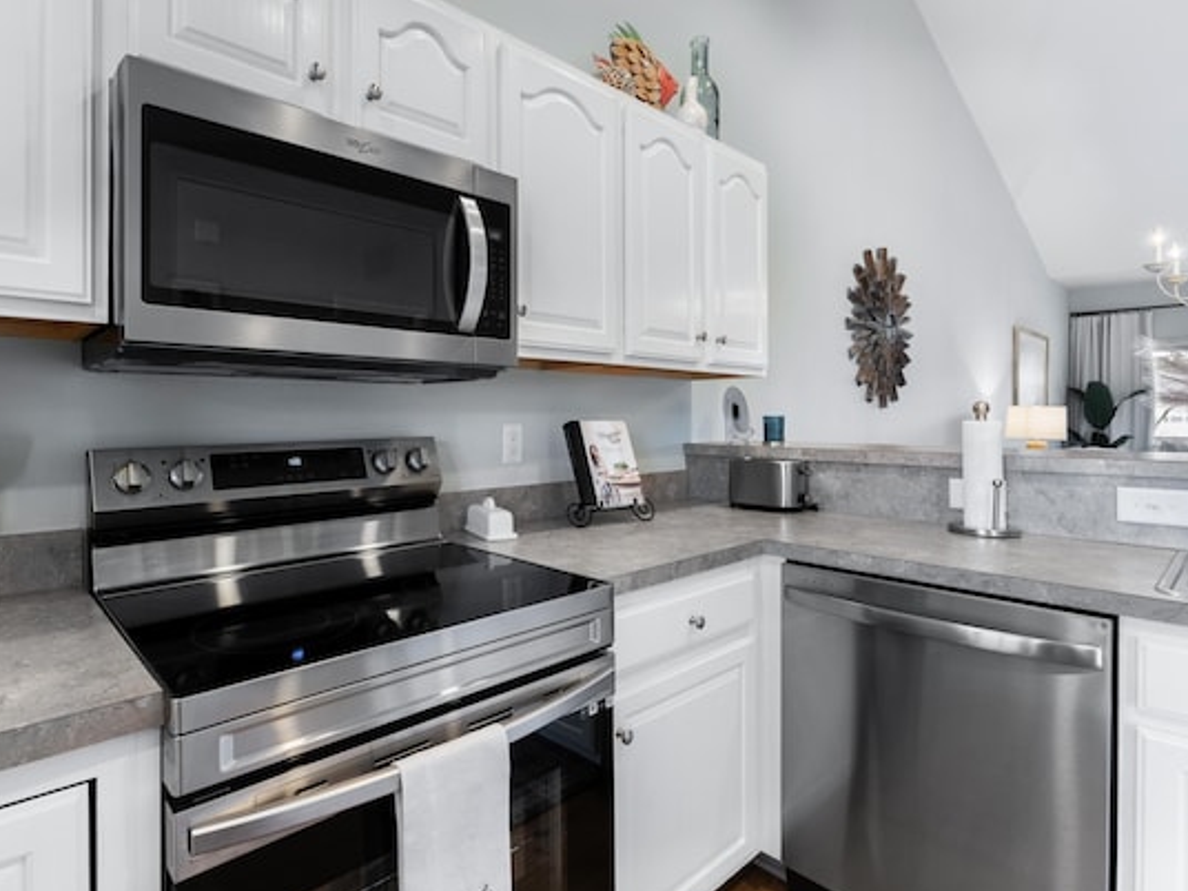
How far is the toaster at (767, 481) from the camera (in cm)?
219.1
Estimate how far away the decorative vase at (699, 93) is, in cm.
231.4
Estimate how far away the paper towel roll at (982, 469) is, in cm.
176.9
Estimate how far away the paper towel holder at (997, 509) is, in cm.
175.0
